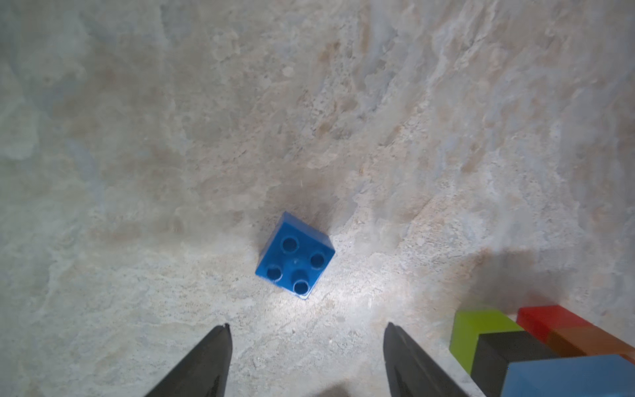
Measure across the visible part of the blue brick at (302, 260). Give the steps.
Actual span ≈ 3.1 cm
Edges: (269, 242), (324, 272)
Span in the image = √((324 − 269)² + (272 − 242)²) = 63 px
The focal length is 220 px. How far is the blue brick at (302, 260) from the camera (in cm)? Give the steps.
Depth = focal length × actual span / span in the image = 220 × 3.1 / 63 = 10.8 cm
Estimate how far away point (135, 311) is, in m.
0.13
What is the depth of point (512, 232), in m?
0.14
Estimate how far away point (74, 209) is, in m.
0.11
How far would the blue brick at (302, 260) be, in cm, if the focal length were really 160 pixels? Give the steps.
Depth = focal length × actual span / span in the image = 160 × 3.1 / 63 = 7.9 cm
